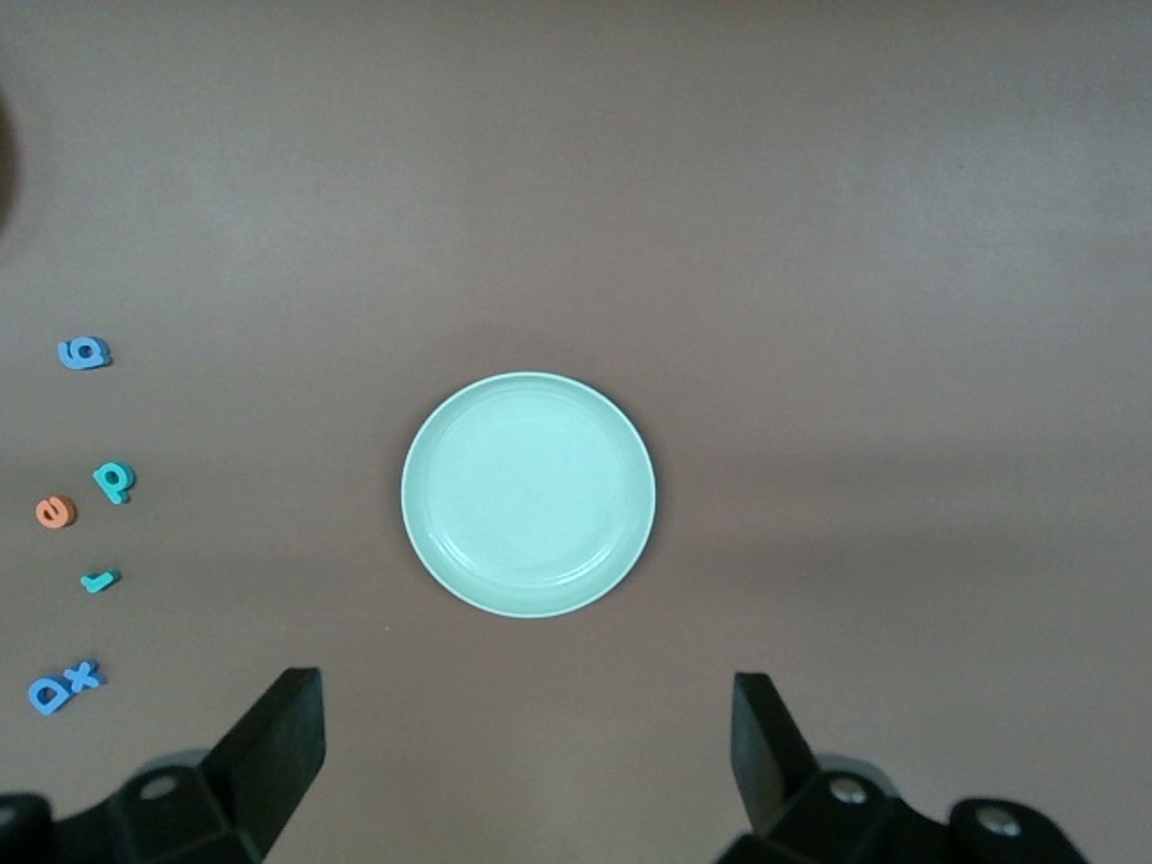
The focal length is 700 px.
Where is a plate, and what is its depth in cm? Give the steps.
Location: (530, 481)
Edge pixels: (402, 495), (654, 495)
Apparent span = 654 - 402 = 252 px
Physical span: about 19.8 cm
Distance = focal length * physical span / apparent span = 700 * 19.8 / 252 = 55.0 cm
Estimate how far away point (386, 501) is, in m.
0.570
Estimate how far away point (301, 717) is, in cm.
13.8
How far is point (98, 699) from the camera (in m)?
0.602
